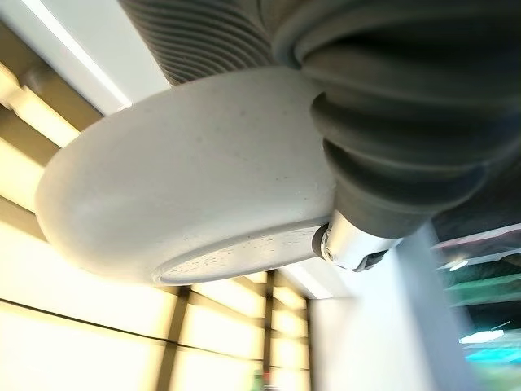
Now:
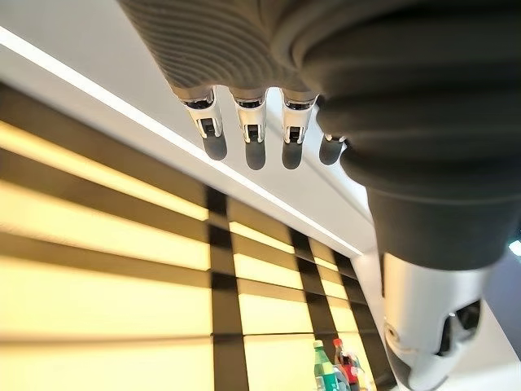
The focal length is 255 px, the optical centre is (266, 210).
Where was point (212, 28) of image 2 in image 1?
on the gripper
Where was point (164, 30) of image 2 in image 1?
on the gripper
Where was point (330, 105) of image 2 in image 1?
on the gripper
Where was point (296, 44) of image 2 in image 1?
on the gripper
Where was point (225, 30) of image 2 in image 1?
on the gripper
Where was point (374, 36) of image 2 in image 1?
on the gripper
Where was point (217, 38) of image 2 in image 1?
on the gripper
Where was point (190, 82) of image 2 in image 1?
on the gripper
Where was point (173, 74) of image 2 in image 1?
on the gripper
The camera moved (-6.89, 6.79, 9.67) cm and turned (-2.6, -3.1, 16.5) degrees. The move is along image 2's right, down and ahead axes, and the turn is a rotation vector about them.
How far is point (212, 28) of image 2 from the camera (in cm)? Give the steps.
Match in image 1: it moves with the camera, so can't triangulate
Estimated depth ≈ 7.2 cm
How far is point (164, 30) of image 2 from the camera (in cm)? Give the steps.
Match in image 1: it moves with the camera, so can't triangulate
Estimated depth ≈ 7.5 cm
